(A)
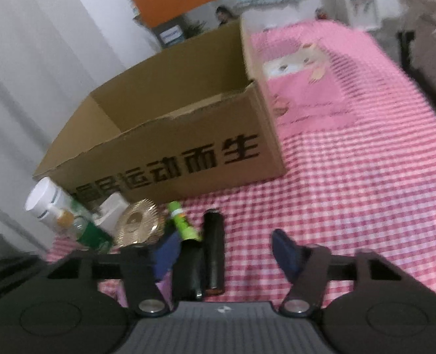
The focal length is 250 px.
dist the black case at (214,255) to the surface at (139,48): 1732 mm
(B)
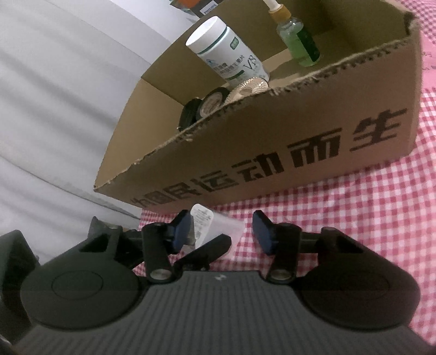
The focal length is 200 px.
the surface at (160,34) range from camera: 1122 mm
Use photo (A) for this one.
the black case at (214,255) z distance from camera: 196 mm
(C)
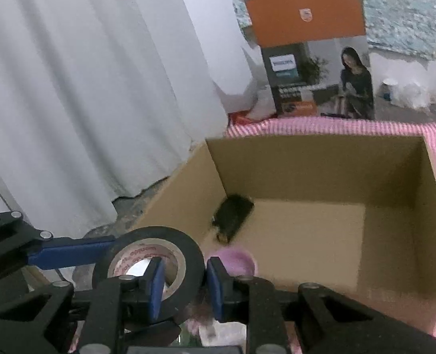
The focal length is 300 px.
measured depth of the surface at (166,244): 142 mm
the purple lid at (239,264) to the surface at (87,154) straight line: 1088 mm
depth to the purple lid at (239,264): 353 mm
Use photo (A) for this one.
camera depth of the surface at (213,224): 217 mm
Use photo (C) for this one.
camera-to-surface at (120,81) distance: 1290 mm
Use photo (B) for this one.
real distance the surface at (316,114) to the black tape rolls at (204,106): 235 mm
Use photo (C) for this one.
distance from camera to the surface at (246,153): 410 mm
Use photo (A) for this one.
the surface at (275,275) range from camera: 182 mm
